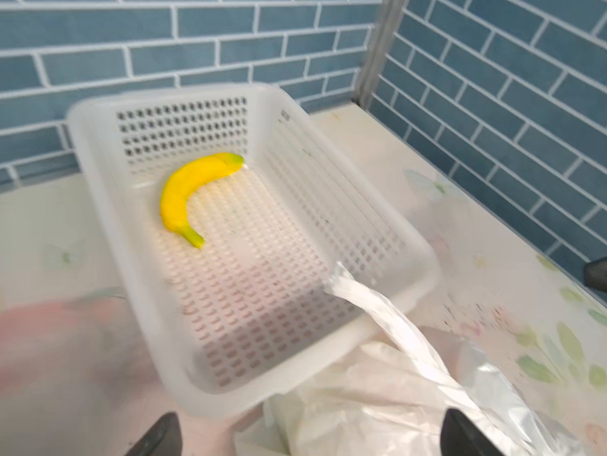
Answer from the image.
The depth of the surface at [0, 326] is 0.315 m.
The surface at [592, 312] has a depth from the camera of 0.499 m.
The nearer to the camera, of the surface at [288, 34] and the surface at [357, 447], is the surface at [357, 447].
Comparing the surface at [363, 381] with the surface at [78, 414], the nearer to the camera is the surface at [363, 381].
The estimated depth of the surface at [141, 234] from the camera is 0.401 m.
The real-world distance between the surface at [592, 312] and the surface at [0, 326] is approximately 0.729 m.
